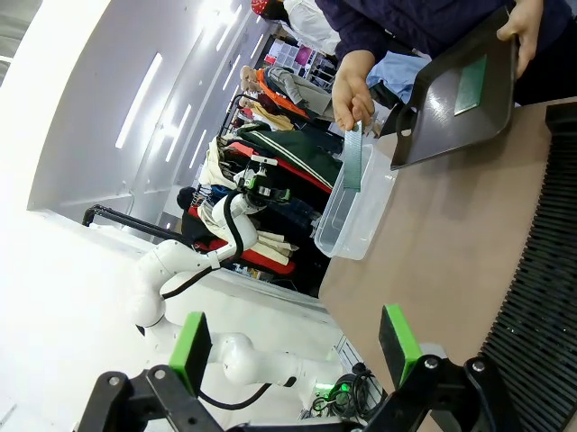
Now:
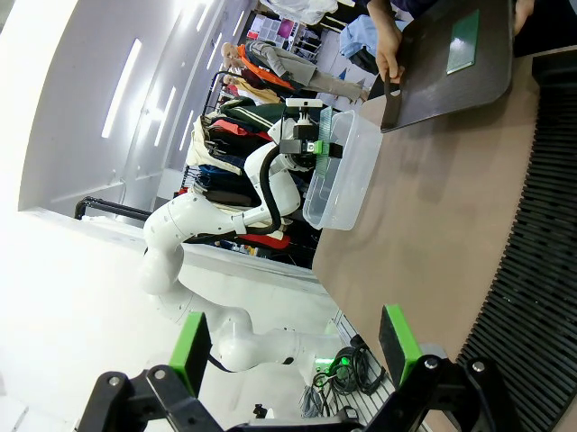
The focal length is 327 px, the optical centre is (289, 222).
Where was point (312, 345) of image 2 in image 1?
[313, 370]
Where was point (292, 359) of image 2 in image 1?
[295, 379]
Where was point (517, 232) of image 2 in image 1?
[522, 268]
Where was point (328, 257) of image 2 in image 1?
[336, 285]
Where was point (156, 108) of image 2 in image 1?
[171, 124]
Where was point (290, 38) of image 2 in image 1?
[307, 65]
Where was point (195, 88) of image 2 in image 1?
[209, 108]
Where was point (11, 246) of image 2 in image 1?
[16, 244]
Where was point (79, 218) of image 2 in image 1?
[87, 225]
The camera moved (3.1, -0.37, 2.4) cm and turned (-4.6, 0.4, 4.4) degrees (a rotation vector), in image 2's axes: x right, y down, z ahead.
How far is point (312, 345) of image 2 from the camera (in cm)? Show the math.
In image 1: (313, 370)
Lens distortion: too large to triangulate
Estimated depth: about 97.1 cm
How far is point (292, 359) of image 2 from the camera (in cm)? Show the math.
In image 1: (295, 379)
Lens distortion: too large to triangulate
Estimated depth: about 95.9 cm
